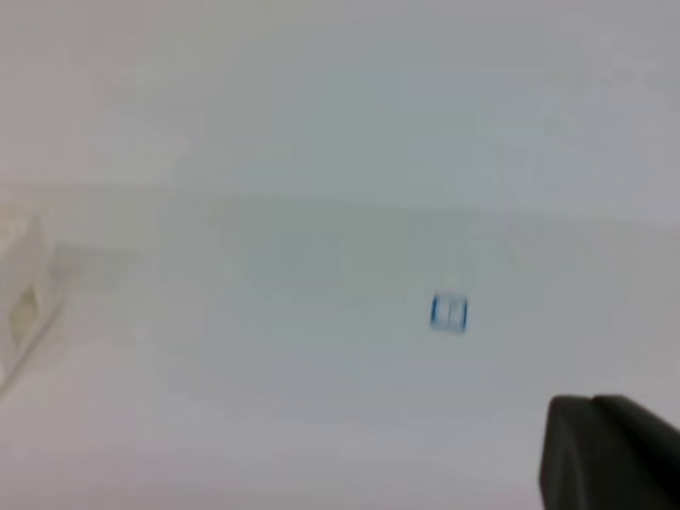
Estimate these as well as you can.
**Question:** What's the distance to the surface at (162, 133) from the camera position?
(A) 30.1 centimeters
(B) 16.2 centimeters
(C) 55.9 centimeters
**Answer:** C

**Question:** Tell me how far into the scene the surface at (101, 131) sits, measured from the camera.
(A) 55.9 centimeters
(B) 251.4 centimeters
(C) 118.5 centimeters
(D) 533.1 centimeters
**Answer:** A

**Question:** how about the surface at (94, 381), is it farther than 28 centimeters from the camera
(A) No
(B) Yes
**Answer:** B

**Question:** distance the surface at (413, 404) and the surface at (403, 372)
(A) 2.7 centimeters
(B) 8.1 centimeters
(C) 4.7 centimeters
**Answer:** A

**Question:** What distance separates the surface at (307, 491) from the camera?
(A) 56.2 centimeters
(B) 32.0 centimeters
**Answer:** B

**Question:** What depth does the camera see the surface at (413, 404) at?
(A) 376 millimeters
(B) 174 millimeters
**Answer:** A

